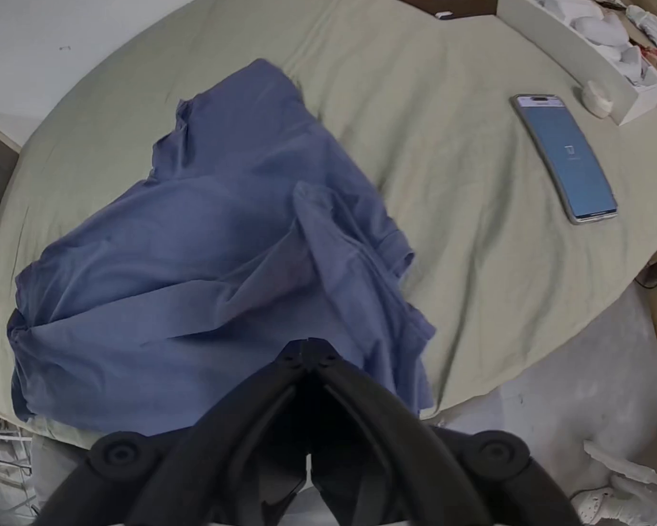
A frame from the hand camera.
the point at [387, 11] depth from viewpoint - 12 in
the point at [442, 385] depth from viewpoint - 7 in
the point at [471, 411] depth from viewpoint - 7 in
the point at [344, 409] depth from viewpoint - 3 in
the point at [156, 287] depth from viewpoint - 9 in
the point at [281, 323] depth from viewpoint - 8 in
